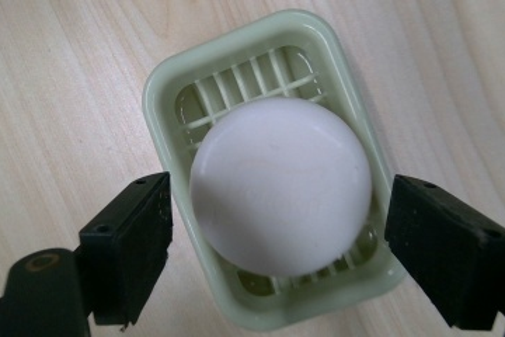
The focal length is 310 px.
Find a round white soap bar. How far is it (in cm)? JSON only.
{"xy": [279, 184], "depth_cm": 10.2}
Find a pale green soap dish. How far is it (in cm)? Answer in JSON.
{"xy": [163, 106], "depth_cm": 12.6}
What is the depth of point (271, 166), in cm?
10.2
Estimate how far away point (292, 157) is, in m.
0.10
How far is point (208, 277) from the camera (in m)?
0.13
